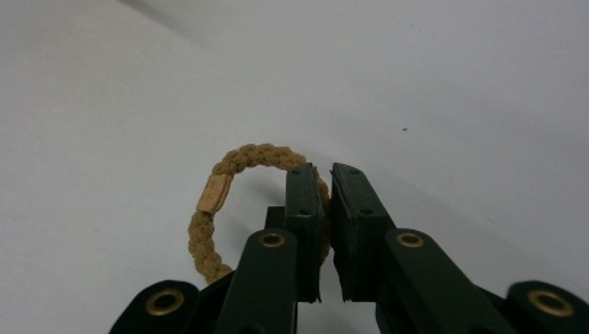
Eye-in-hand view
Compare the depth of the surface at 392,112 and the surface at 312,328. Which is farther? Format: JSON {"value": "surface at 392,112"}
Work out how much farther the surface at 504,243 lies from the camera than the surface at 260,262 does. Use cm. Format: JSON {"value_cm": 6.5}
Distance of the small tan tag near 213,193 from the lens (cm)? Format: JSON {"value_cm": 10.3}
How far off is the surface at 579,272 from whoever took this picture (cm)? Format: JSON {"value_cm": 12.1}
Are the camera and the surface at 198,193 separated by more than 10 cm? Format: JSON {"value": true}
